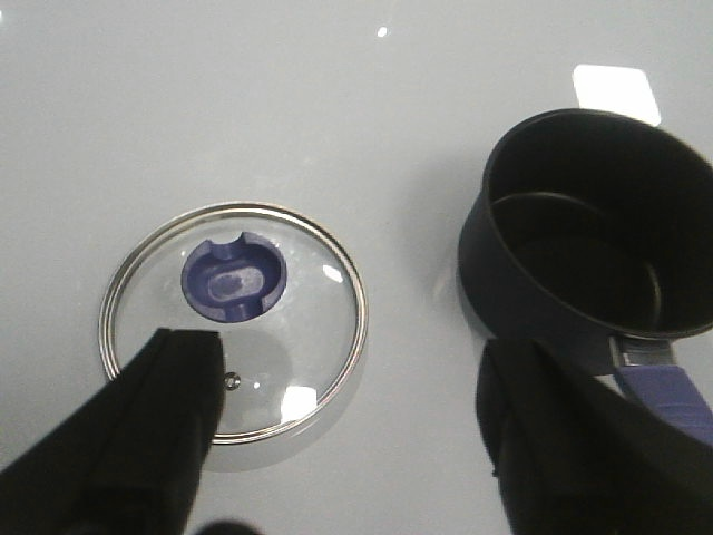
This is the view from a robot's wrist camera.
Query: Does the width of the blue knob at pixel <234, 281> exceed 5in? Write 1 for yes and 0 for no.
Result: 0
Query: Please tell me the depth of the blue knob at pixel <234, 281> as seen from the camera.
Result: 32.8cm
